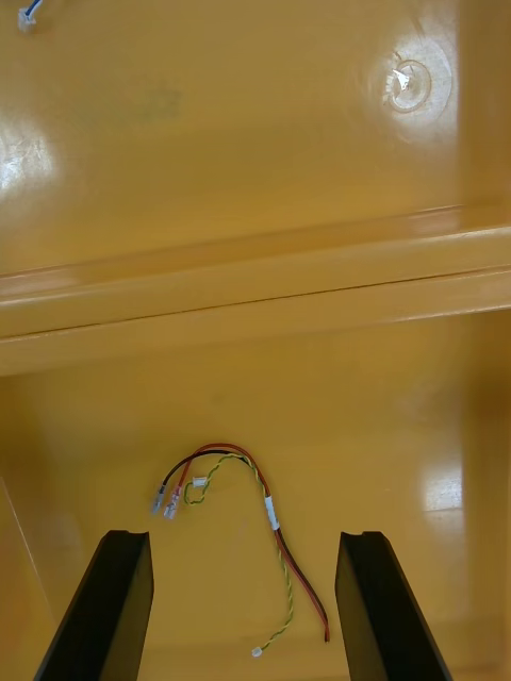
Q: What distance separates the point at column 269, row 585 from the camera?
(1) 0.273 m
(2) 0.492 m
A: (1)
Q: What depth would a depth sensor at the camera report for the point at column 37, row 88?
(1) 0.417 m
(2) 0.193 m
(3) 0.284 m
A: (2)
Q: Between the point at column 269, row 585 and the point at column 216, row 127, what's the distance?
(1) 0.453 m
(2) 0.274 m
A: (2)
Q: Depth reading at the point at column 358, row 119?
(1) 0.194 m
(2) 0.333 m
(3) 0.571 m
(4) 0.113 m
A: (1)
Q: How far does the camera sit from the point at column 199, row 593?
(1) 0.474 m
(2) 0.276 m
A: (2)
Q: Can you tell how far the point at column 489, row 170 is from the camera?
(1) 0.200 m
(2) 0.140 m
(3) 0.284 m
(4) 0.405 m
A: (1)
